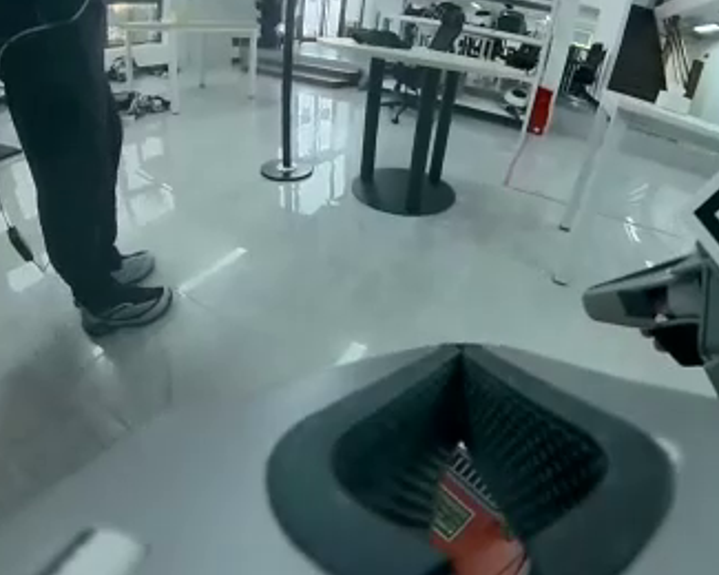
**Question:** Farther one, the point at (647, 116) or the point at (213, 127)?
**Answer:** point at (213, 127)

**Question:** Farther one, the point at (529, 144) or the point at (282, 306)?
**Answer:** point at (529, 144)

**Question:** Farther one, the point at (505, 335) or the point at (627, 178)?
**Answer:** point at (627, 178)

**Question:** I need the actual distance from the point at (647, 116) to the point at (529, 144), not the on-screen one. In millimeters, please.
**Answer:** 2114

**Question:** Need depth of the point at (434, 343) from the camera. In millimeters, please.
**Answer:** 957

